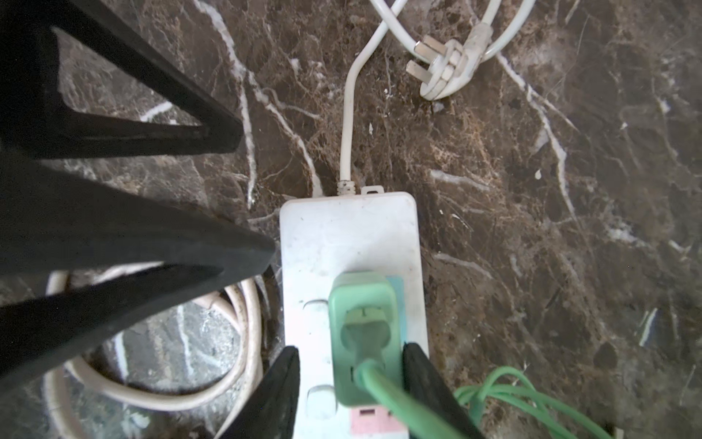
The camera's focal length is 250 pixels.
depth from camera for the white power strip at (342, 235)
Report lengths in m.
0.137 m
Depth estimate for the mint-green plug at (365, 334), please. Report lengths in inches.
3.3 in
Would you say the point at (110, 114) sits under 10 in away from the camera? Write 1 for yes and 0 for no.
1
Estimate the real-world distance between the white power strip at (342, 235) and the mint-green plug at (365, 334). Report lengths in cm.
6.1 cm
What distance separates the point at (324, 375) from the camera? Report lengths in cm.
13.1 cm
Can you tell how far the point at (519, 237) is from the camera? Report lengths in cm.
16.9 cm
